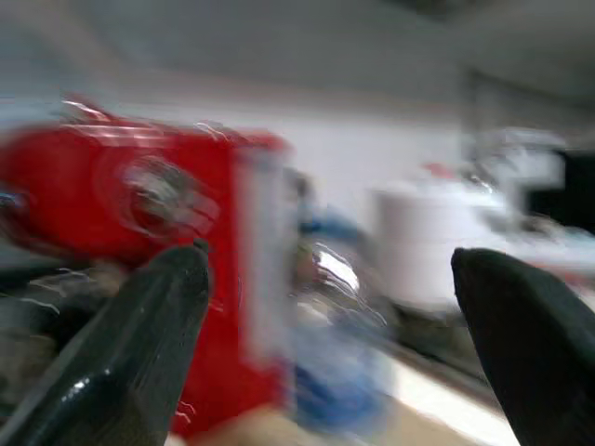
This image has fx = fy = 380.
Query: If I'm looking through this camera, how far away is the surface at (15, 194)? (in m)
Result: 0.262
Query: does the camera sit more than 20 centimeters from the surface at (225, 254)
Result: Yes.
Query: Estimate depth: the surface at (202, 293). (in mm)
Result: 90
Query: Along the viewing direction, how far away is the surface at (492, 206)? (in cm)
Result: 54.4
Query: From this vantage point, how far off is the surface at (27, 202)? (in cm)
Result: 26.3
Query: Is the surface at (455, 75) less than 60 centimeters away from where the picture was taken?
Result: No.
